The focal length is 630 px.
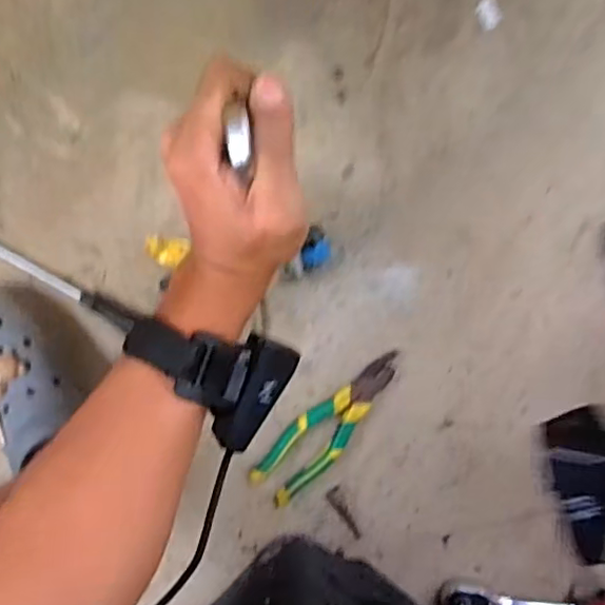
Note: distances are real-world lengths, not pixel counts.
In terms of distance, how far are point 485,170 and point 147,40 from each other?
1.173ft

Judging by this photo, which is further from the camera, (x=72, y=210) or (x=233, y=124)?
(x=72, y=210)

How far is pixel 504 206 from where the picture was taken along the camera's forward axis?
66.7cm

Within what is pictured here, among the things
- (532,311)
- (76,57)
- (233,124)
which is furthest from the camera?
(532,311)

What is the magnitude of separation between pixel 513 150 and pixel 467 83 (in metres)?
0.082

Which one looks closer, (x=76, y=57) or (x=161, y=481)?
(x=161, y=481)

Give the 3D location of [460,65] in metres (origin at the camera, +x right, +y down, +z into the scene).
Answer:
(0.157, -0.233, 0.651)

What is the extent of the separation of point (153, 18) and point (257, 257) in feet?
1.355

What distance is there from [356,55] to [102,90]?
9.76 inches

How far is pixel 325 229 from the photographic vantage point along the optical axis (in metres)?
0.642

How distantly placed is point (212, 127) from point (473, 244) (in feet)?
1.439

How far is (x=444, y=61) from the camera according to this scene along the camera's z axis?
64.8 cm

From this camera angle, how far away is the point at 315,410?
0.638 meters

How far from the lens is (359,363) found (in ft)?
2.158

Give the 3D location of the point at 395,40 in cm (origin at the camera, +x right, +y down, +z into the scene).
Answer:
(9.1, -25.3, 64.0)

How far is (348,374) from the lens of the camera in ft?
2.149

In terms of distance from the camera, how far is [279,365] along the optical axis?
1.216ft

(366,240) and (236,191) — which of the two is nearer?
(236,191)

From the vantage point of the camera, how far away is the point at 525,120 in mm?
664

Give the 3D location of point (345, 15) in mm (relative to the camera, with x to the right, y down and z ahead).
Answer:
(41, -275, 633)

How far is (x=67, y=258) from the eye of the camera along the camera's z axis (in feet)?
2.023

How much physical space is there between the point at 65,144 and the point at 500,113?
431mm

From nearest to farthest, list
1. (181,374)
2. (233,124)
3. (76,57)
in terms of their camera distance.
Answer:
(233,124) < (181,374) < (76,57)
